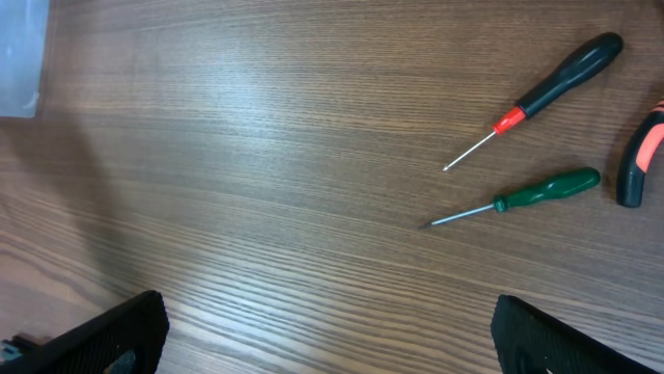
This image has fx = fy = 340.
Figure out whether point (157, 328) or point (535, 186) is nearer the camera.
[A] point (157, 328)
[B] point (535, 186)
[A] point (157, 328)
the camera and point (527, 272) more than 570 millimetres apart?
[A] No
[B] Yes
[A] No
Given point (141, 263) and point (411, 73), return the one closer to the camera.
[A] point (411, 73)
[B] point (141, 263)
[A] point (411, 73)
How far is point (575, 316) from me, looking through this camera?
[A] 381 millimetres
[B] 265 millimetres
[B] 265 millimetres
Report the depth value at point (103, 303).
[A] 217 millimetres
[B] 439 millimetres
[B] 439 millimetres
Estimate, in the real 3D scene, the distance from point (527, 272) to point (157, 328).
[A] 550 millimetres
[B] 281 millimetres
[B] 281 millimetres
